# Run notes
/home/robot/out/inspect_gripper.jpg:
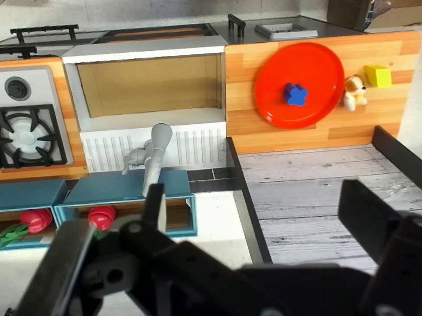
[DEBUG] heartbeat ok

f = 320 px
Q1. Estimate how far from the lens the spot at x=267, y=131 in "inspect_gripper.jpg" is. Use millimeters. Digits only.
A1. 732

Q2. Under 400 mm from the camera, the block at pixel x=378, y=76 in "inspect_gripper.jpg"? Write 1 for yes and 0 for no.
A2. 0

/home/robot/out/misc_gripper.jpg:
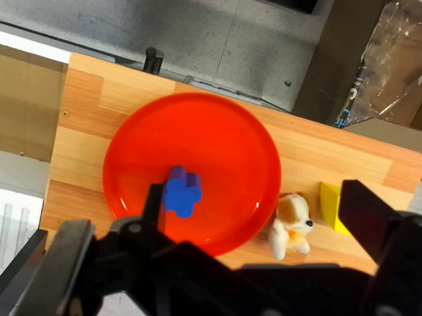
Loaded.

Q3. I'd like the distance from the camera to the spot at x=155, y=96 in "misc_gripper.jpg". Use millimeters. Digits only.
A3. 322

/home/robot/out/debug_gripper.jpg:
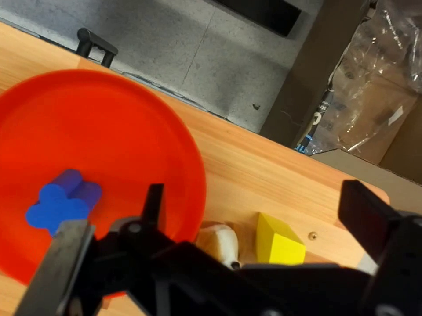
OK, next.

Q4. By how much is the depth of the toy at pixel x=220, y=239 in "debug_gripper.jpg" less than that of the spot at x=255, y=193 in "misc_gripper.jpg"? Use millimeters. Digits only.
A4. 96

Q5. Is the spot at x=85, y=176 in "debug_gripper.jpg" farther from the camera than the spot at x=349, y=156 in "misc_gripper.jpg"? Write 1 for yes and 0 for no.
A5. 0

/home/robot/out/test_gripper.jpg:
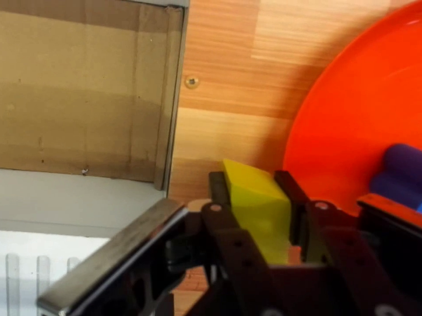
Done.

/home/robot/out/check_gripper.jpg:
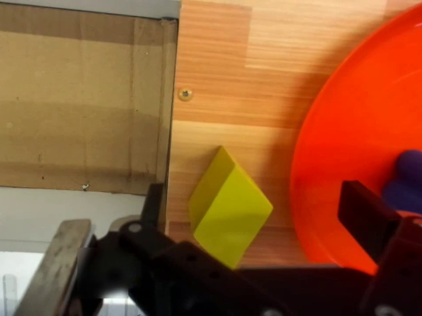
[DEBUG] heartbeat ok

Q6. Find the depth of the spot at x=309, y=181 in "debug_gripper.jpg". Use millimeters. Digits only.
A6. 288

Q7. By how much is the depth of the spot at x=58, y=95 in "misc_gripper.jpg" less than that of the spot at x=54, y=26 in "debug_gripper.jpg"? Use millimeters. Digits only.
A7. 395

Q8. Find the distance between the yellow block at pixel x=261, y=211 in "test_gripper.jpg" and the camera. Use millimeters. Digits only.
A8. 148

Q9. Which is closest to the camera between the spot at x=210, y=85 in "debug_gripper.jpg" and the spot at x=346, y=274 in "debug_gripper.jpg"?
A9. spot at x=346, y=274 in "debug_gripper.jpg"

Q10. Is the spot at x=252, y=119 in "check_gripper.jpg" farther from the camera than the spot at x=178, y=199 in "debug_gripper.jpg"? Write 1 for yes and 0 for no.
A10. 0

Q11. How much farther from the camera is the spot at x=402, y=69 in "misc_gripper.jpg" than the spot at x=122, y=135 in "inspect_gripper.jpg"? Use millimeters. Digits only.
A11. 199

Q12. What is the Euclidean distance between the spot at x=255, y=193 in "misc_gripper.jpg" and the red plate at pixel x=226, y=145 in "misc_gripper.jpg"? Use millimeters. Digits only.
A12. 65

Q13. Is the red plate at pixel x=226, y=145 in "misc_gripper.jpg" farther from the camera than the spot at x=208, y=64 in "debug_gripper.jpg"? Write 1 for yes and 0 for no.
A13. 0

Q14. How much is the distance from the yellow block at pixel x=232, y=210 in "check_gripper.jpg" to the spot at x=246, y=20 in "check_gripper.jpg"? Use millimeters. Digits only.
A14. 97

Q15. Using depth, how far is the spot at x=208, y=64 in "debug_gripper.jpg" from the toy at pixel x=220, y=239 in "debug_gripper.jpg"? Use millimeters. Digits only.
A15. 671

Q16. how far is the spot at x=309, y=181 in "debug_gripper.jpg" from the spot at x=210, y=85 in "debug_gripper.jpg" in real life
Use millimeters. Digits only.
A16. 625

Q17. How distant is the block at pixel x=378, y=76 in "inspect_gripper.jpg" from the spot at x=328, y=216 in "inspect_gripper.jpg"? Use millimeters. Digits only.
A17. 312

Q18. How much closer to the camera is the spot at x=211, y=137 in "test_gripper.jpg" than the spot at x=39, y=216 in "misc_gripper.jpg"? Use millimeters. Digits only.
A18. 162

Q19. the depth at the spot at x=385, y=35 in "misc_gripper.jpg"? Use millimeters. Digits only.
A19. 891

